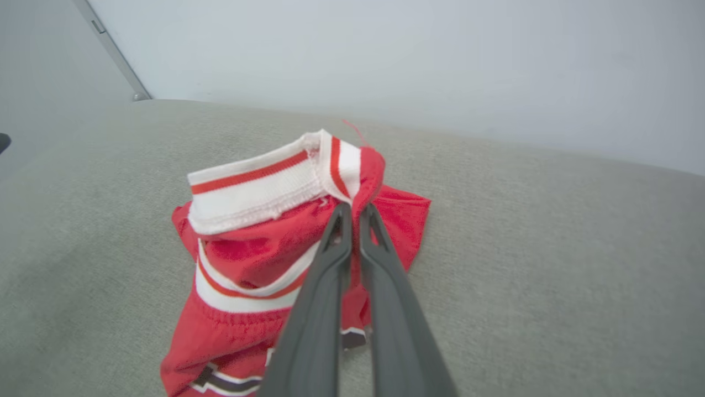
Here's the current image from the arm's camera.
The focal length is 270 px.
Query: depth of pixel (467, 320)
Use a full sentence.
Result: In this image, the depth of pixel (467, 320) is roughly 8.0 inches.
Query: Which is closer: pixel (505, 111), pixel (215, 215)? Use a full sentence.
Result: Of pixel (505, 111) and pixel (215, 215), the camera is closer to pixel (215, 215).
Query: From this vantage point, how far off is pixel (146, 370)? Use a full sentence.
Result: Seen from the camera, pixel (146, 370) lies at a depth of 8.1 inches.
Query: closer one? pixel (560, 215) / pixel (379, 124)
Use a full sentence.
Result: Of the two, pixel (560, 215) and pixel (379, 124), the one nearest the camera is pixel (560, 215).
